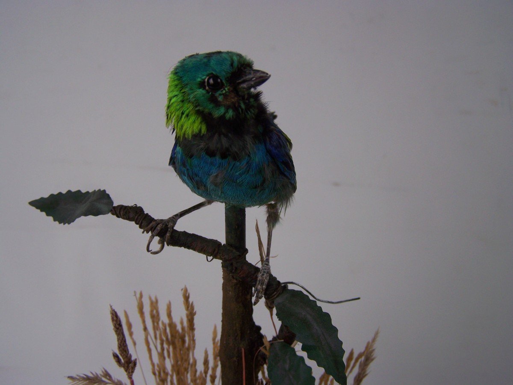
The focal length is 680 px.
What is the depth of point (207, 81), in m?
0.196
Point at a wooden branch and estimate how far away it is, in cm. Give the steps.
Position in the image: (204, 248)
Endpoints: (115, 206), (281, 288)
Size in pixels = sqrt((281 - 115)**2 + (288 - 206)**2) = 185 px
Actual size ~ 5.6 cm
Distance from the camera = focal length * actual size / size in pixels = 680 * 5.6 / 185 = 20.6 cm
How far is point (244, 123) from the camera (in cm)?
20.2
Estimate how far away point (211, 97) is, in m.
0.197
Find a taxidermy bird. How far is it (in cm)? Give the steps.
Position in the image: (227, 139)
Endpoints: (200, 53), (260, 297)
Size in pixels = sqrt((260 - 200)**2 + (297 - 53)**2) = 251 px
Actual size ~ 7.5 cm
Distance from the camera = focal length * actual size / size in pixels = 680 * 7.5 / 251 = 20.3 cm
